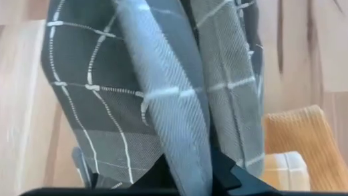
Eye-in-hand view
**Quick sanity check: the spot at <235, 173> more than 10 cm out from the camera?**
No

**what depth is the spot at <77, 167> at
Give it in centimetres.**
About 24.8 cm

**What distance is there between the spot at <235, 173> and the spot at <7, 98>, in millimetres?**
About 330 mm

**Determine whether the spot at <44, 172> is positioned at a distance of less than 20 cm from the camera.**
No

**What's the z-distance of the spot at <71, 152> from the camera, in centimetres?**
About 25.4 cm

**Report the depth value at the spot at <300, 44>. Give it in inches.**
About 10.1 in

